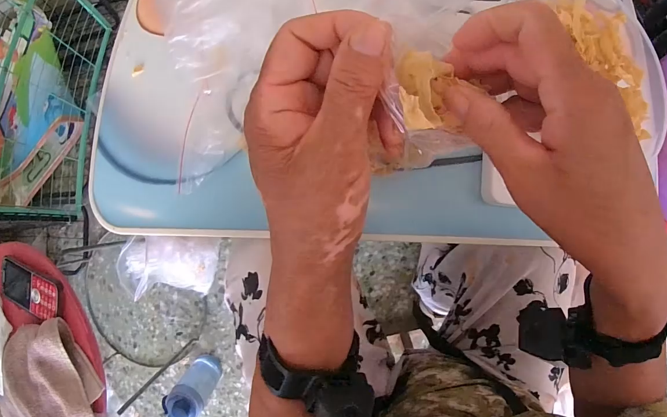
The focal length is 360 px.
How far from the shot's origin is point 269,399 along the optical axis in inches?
8.76

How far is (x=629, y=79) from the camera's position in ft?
0.67

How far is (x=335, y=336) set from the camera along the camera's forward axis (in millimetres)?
212

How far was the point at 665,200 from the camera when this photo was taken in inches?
12.89

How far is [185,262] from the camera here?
0.63 metres

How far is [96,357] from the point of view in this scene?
1.099 feet

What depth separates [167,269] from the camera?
603 millimetres

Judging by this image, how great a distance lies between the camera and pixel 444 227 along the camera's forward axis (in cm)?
29.7

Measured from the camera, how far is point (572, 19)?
0.20 metres
